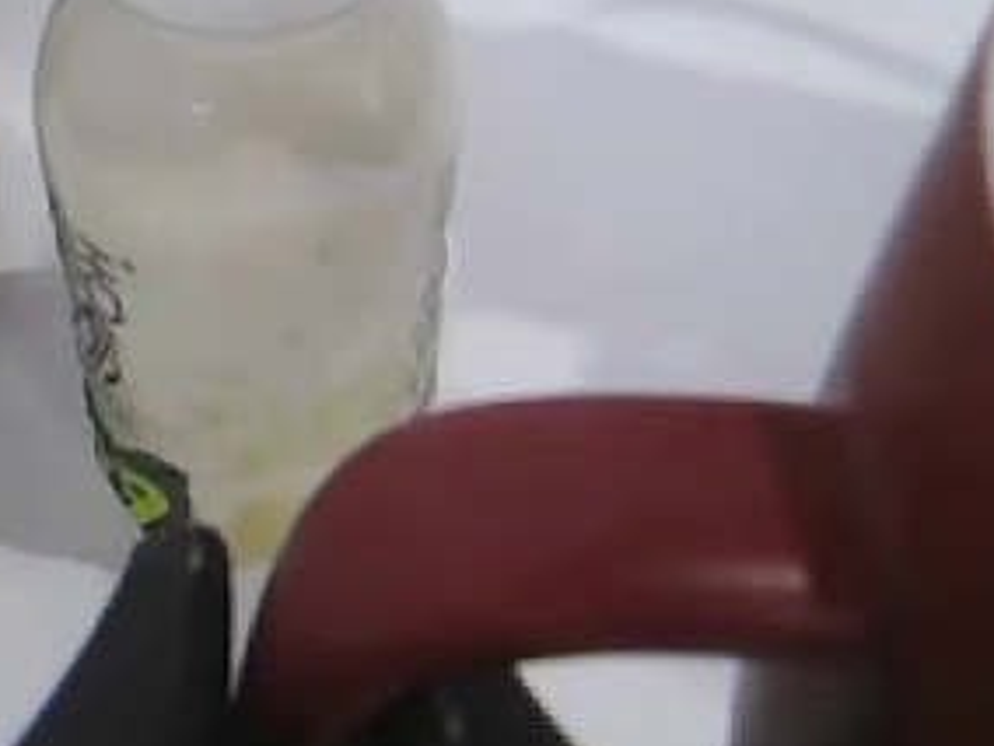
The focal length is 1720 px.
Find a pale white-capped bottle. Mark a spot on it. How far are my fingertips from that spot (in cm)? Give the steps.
Where the fingertips would meet: at (288, 716), depth ≈ 12.0 cm
Pale white-capped bottle: at (243, 127), depth ≈ 19.7 cm
Ahead = object depth − fingertip depth = 19.7 − 12.0 = 7.7 cm
Right of the fingertips ≈ -0.3 cm
Down from the fingertips ≈ -4.5 cm
Total distance = √(ahead² + right² + down²) = √(7.7² + (-0.3)² + (-4.5)²) = 8.9 cm
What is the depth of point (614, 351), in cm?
30.4
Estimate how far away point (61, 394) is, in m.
0.30
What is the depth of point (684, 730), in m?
0.26
